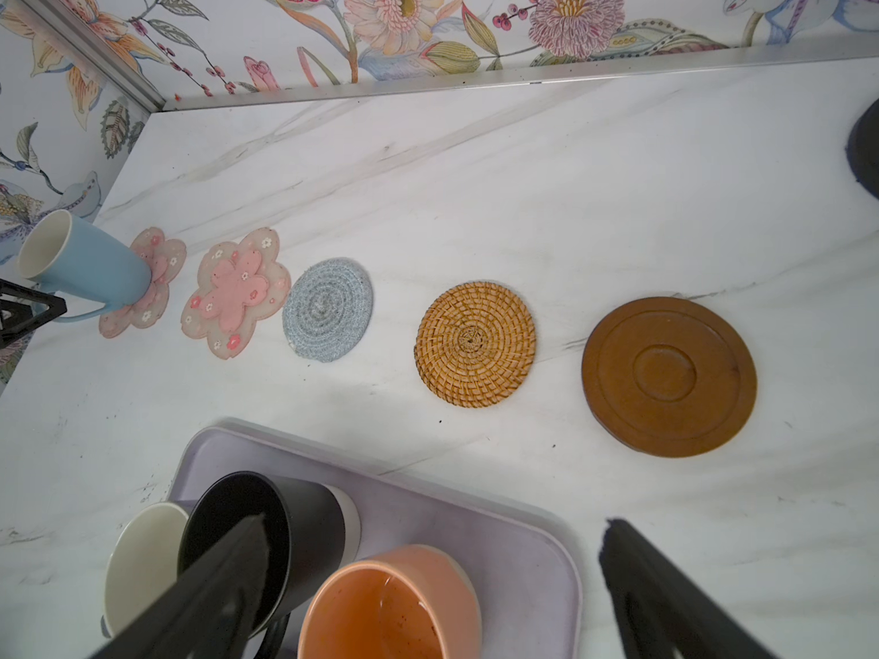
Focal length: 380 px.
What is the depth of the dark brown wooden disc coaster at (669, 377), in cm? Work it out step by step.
Actual span ≈ 10.8 cm
Edge pixels: (669, 297), (669, 457)
Span in pixels = 457 − 297 = 160 px
Depth = focal length × actual span / span in pixels = 380 × 10.8 / 160 = 25.6 cm
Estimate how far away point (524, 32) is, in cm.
41.4
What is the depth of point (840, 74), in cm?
31.0
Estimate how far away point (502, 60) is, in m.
0.451
